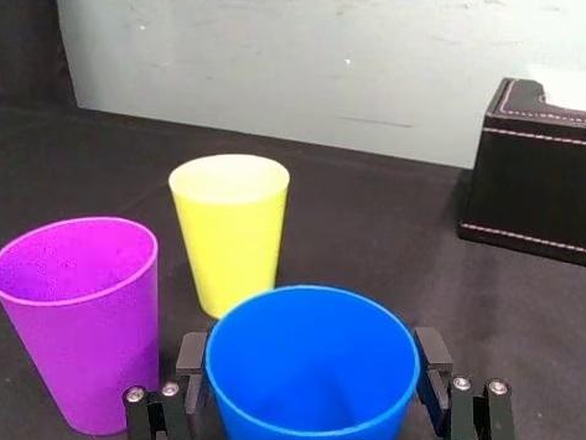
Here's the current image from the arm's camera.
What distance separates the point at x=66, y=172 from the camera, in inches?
The camera is 18.5 in from the point at x=66, y=172.
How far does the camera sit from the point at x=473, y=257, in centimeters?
Maybe 34.8 cm.
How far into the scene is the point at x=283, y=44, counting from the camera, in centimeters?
Depth: 79.0 cm.
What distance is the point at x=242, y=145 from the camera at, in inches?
The point at x=242, y=145 sits about 21.3 in away.
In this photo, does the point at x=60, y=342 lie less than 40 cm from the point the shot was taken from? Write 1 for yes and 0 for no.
1
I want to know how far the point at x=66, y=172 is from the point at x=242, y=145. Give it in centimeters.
roughly 18.3 cm
